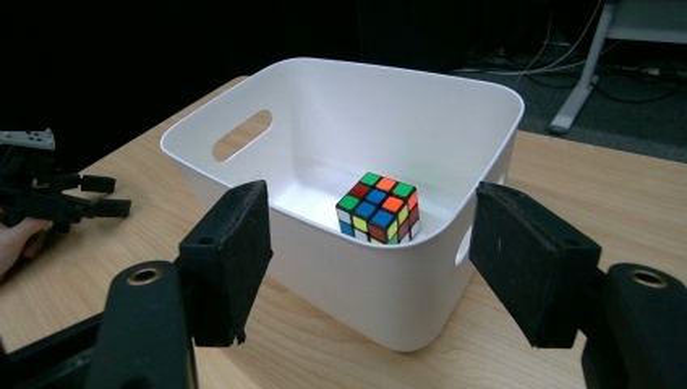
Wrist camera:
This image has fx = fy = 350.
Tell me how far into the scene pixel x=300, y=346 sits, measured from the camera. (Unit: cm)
29.9 cm.
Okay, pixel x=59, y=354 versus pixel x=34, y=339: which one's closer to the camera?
Pixel x=59, y=354.
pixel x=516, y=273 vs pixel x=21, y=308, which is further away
Pixel x=21, y=308.
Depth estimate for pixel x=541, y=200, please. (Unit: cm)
36.9 cm.
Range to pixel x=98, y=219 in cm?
47.9 cm.
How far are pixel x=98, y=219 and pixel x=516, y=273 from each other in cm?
54.7 cm.
